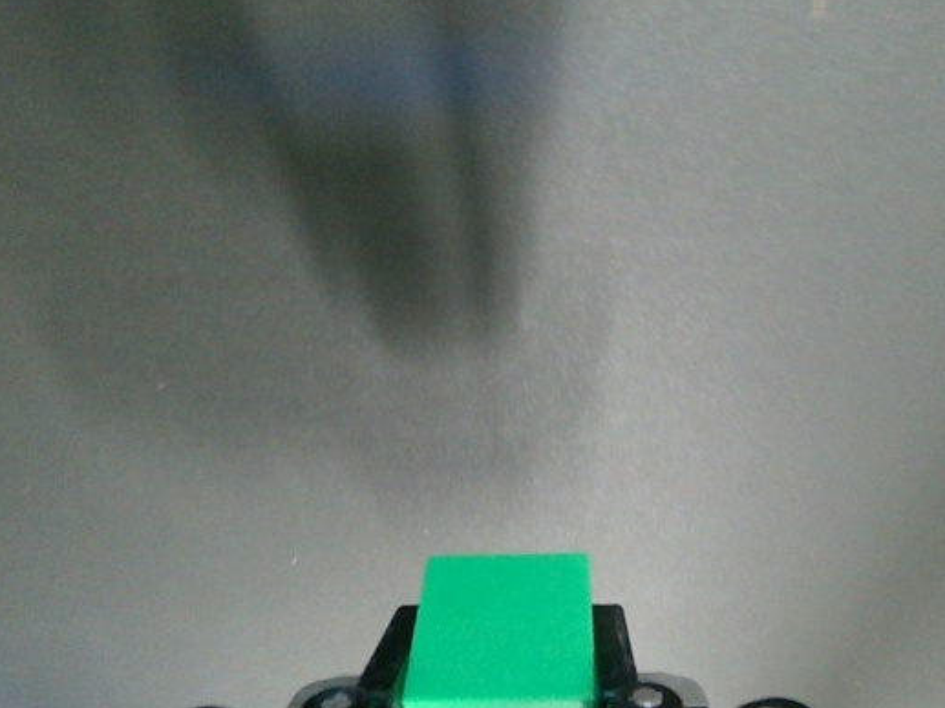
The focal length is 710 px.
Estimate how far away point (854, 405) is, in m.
0.211
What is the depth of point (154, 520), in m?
0.219
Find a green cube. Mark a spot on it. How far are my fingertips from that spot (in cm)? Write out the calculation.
Where the fingertips would meet: at (511, 676), depth ≈ 16.4 cm
Green cube: at (499, 688), depth ≈ 12.2 cm
Forward = object depth − fingertip depth = 12.2 − 16.4 = -4.2 cm
Right of the fingertips ≈ 0.1 cm
Down from the fingertips ≈ -1.4 cm
Distance = √(forward² + right² + down²) = √((-4.2)² + 0.1² + (-1.4)²) = 4.4 cm
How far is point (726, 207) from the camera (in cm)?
16.4
